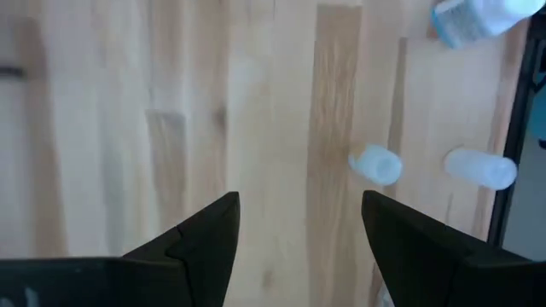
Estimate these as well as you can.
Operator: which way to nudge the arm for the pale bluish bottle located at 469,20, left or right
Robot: Looks like right.
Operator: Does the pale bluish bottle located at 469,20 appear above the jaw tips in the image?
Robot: Yes.
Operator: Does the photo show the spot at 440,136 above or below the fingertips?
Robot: The spot at 440,136 appears above the fingertips in the photo.
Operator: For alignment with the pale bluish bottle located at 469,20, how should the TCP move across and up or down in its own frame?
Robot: The gripper should go 162 millimeters right and 86 millimeters up.
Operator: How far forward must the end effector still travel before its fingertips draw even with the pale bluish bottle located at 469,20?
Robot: Around 174 millimeters forward.
